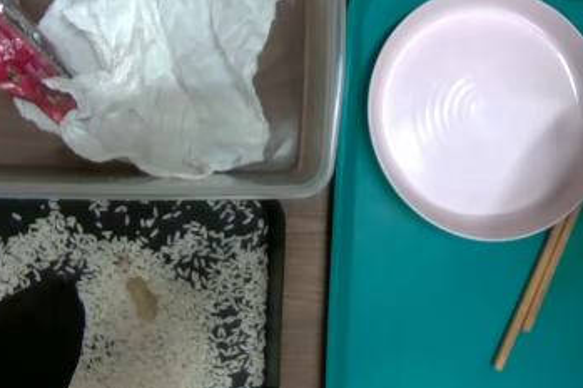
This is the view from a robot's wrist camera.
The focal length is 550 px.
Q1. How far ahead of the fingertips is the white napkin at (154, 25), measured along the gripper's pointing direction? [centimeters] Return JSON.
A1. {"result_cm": 29}

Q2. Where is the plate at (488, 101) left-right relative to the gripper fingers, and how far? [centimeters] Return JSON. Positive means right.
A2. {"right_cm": 11}

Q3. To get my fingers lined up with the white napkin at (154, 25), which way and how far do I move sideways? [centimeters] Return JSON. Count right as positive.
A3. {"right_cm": -13}

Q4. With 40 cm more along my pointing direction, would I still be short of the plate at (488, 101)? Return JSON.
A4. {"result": false}

